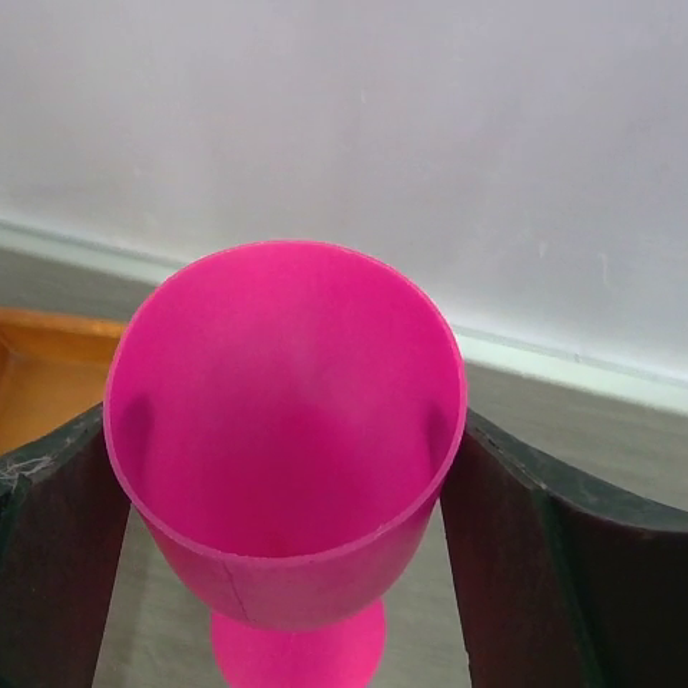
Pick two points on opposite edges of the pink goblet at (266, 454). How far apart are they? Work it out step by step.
Actual size ≈ 8.6 cm
Edge pixels: (210, 608), (342, 248)
Apparent size = sqrt((342 - 210)^2 + (608 - 248)^2) = 383 px
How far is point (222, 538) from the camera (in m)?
0.163
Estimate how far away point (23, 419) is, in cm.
30.7
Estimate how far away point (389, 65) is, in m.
0.211
